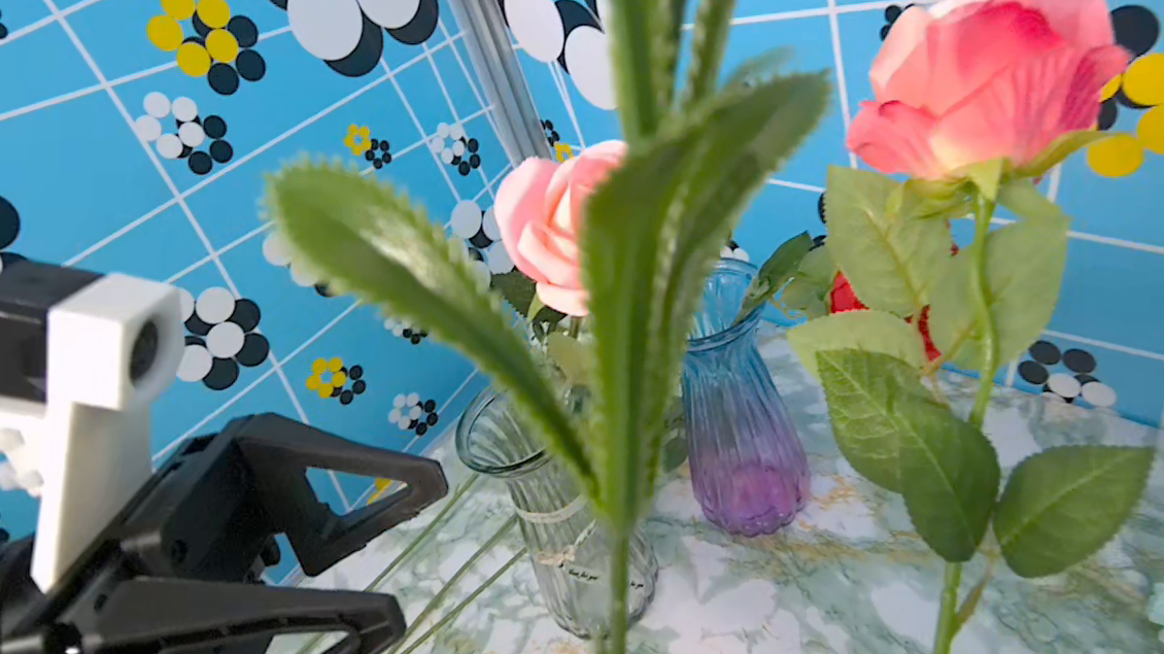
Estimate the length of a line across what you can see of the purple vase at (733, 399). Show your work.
Real size: about 7.6 cm
Edge pixels: (685, 413), (776, 388)
Apparent size = sqrt((776 - 685)^2 + (413 - 388)^2) = 94 px
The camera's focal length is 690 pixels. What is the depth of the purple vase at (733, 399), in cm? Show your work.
Depth = focal length * real size / apparent size = 690 * 7.6 / 94 = 55.8 cm
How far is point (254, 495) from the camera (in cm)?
27.4
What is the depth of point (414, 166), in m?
0.83
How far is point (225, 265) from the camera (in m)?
0.71
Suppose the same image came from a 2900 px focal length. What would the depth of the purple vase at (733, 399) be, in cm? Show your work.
Depth = focal length * real size / apparent size = 2900 * 7.6 / 94 = 234.5 cm
